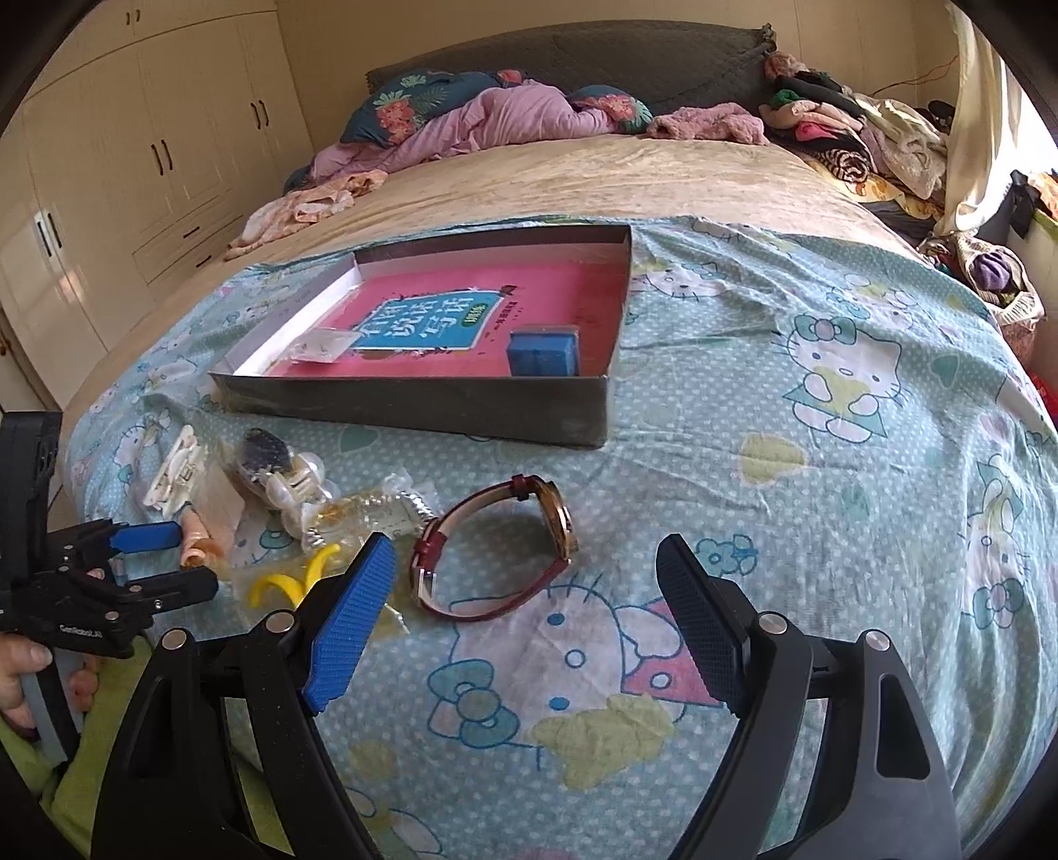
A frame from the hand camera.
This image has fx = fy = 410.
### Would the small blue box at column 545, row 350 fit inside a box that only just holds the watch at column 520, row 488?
yes

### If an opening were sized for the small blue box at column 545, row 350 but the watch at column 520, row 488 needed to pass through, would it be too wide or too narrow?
too narrow

